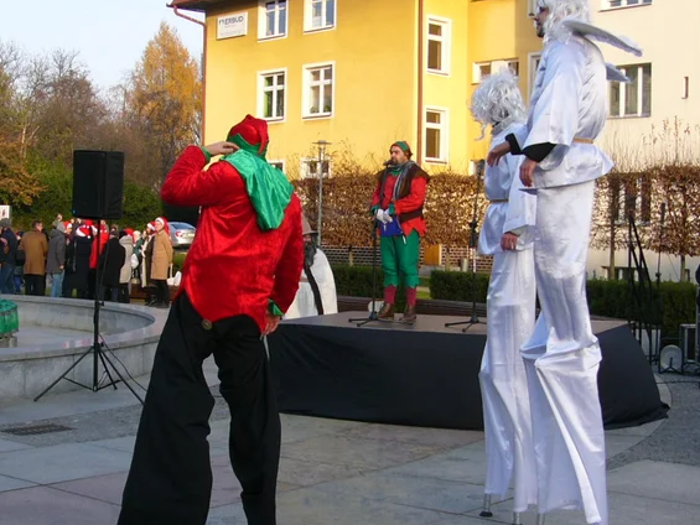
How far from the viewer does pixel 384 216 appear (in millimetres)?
9814

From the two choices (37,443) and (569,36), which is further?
(37,443)

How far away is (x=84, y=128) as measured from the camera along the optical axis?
216 ft

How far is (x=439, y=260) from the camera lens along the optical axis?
36.5 meters

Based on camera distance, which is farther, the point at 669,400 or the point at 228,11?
the point at 228,11

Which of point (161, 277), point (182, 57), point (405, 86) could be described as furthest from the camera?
point (182, 57)

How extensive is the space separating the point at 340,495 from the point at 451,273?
17947mm

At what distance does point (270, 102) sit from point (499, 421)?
38.4 metres

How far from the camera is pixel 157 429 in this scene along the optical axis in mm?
4651

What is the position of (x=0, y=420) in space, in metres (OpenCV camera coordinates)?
(-3.22, 1.46, 9.86)

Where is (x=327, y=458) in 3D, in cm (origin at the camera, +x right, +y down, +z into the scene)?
(-17, 148, 815)

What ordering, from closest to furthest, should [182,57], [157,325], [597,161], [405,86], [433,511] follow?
1. [597,161]
2. [433,511]
3. [157,325]
4. [405,86]
5. [182,57]

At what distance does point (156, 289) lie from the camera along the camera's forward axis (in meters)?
24.3

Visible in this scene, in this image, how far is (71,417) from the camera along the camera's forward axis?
10.2 m

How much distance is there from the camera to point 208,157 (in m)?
4.95

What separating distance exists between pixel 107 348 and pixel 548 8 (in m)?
7.89

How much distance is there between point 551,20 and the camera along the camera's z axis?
542 centimetres

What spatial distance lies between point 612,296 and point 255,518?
16115 mm

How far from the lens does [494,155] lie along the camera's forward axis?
19.9 ft

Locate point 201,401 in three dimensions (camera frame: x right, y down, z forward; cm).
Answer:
(-65, 61, 471)

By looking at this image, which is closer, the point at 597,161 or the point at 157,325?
the point at 597,161

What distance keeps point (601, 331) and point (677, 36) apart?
26.9 metres

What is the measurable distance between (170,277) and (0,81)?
3269cm
